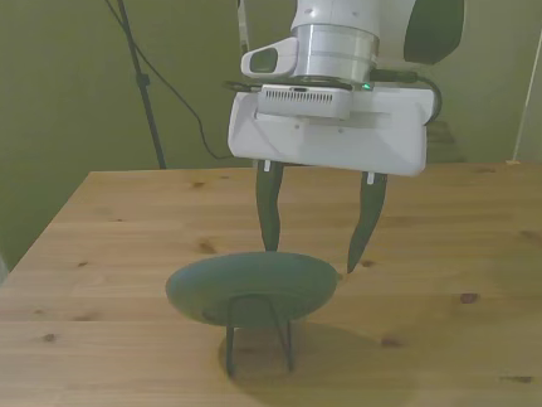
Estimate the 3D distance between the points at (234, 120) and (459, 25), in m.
0.256
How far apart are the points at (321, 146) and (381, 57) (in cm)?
15.8
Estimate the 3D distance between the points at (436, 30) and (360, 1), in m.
0.106
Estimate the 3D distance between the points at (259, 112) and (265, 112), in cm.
0.7
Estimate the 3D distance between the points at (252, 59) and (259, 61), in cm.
0.9
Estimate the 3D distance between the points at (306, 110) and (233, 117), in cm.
7.8
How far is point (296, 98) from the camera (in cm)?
48.0
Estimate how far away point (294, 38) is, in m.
0.457
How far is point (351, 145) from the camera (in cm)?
45.9
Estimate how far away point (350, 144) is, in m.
0.460
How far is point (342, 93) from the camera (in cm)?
45.8
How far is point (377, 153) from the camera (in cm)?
45.0
